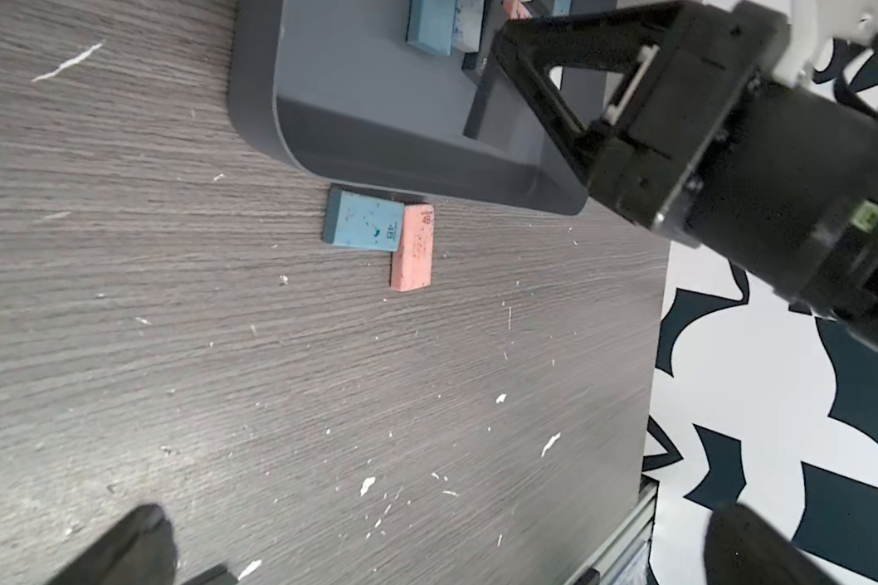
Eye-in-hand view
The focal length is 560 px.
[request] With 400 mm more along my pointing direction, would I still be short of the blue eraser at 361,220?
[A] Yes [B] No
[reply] B
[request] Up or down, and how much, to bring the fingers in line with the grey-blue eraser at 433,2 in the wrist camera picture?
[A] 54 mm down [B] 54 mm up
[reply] B
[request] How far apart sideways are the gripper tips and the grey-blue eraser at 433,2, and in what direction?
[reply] 3 mm to the right.
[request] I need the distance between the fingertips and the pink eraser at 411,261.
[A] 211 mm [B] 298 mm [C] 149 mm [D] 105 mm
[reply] A
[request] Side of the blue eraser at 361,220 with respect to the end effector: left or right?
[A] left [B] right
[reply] A
